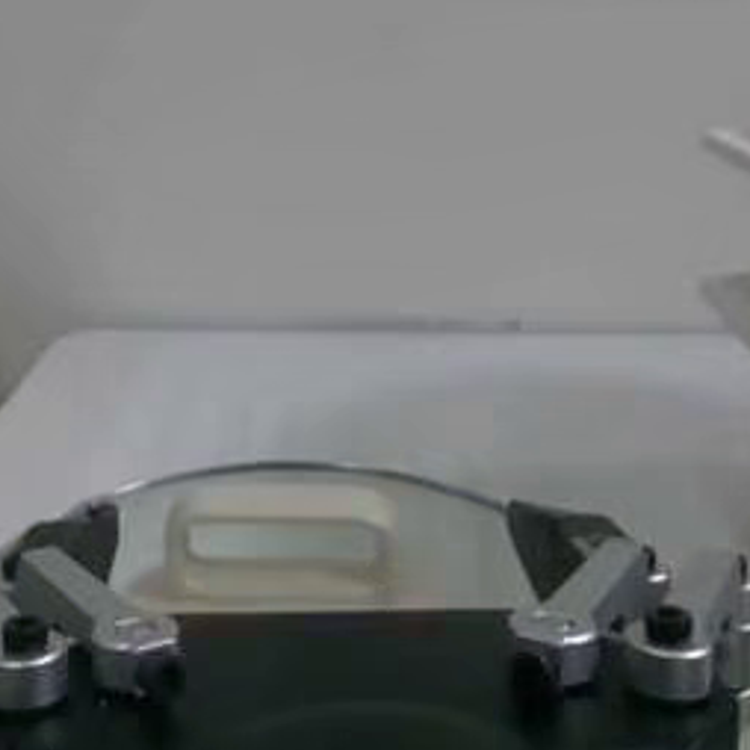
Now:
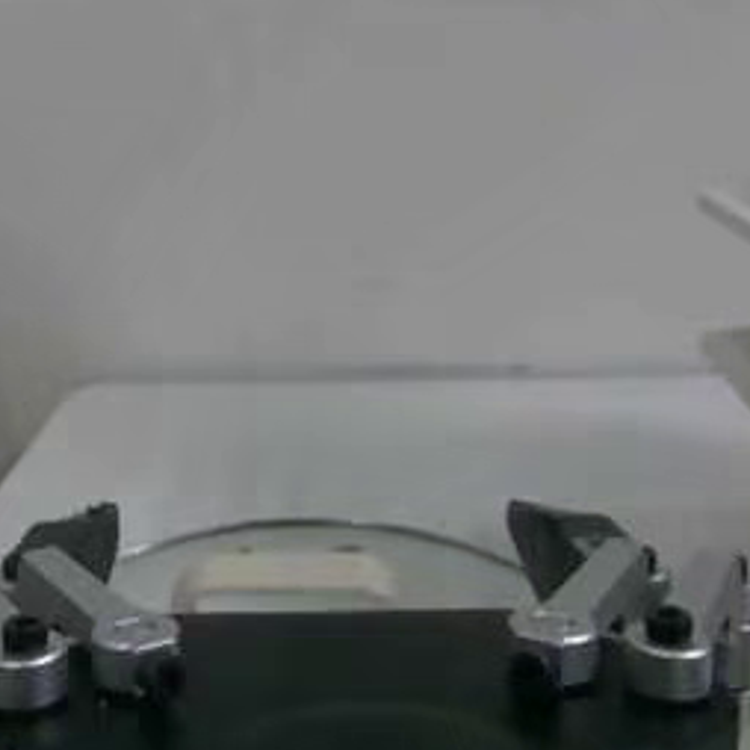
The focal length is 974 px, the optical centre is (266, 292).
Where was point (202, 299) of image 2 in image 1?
[193, 247]
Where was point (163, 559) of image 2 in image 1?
[156, 496]
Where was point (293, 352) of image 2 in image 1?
[284, 303]
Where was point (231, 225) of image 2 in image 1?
[225, 173]
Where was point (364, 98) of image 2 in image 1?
[363, 47]
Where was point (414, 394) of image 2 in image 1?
[404, 347]
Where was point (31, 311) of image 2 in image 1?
[19, 255]
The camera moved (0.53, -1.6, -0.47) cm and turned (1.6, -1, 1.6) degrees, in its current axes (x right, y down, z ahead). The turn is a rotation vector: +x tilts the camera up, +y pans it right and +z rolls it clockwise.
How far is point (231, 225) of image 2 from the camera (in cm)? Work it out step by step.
Match in image 1: (225, 173)
Lens distortion: small
With the camera's turn undone = (225, 173) rotated by (-1.6, 1, -1.6) degrees = (239, 202)
Shift in y = 202 - 225 = -23 px
Pixels from centre = 202 - 292 = -90 px
Depth = (focal length * move down - pixels from centre * move ahead) / shift = (974 * (-1.6) - (-90) * (-0.47)) / (-23) = (-1558.4 - 42.3) / (-23) = -1600.7 / (-23) = 69.6 cm
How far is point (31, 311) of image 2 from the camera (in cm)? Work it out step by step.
Match in image 1: (19, 255)
Lens distortion: small
With the camera's turn undone = (19, 255) rotated by (-1.6, 1, -1.6) degrees = (37, 289)
Shift in y = 289 - 311 = -22 px
Pixels from centre = 289 - 292 = -3 px
Depth = (focal length * move down - pixels from centre * move ahead) / shift = (974 * (-1.6) - (-3) * (-0.47)) / (-22) = (-1558.4 - 1.41) / (-22) = -1559.81 / (-22) = 70.9 cm
